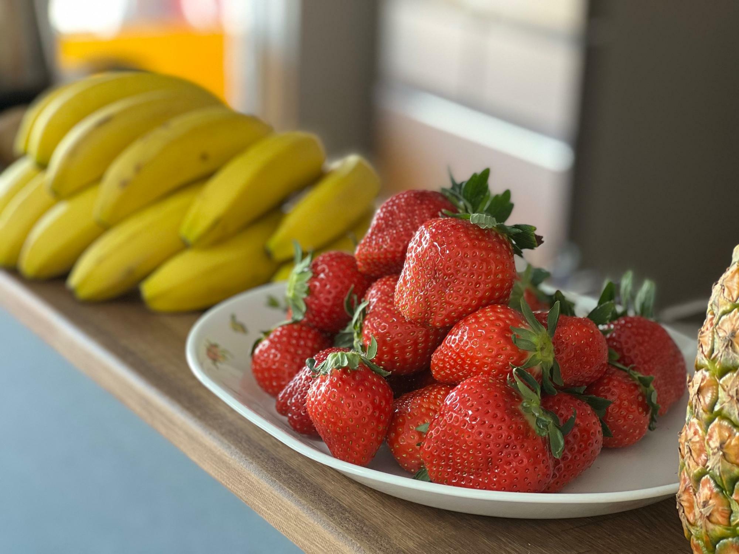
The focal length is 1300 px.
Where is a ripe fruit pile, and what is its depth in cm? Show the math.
Location: (462, 350)
Endpoints: (287, 317), (680, 394)
Span in pixels = sqrt((680 - 287)^2 + (394 - 317)^2) = 400 px
True span ≈ 17.8 cm
Distance from the camera = focal length * true span / span in pixels = 1300 * 17.8 / 400 = 57.9 cm
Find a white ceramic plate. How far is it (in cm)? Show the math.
Location: (385, 475)
Endpoints: (189, 361), (673, 494)
Span in pixels = sqrt((673 - 189)^2 + (494 - 361)^2) = 502 px
True span ≈ 23.0 cm
Distance from the camera = focal length * true span / span in pixels = 1300 * 23.0 / 502 = 59.6 cm
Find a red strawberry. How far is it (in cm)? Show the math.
Location: (462, 257)
Endpoints: (414, 320), (508, 192)
Span in pixels = sqrt((508 - 414)^2 + (320 - 192)^2) = 159 px
True span ≈ 7.1 cm
Distance from the camera = focal length * true span / span in pixels = 1300 * 7.1 / 159 = 58.1 cm
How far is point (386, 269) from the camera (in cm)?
63.5
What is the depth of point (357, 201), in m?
0.820
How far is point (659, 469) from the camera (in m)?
0.590
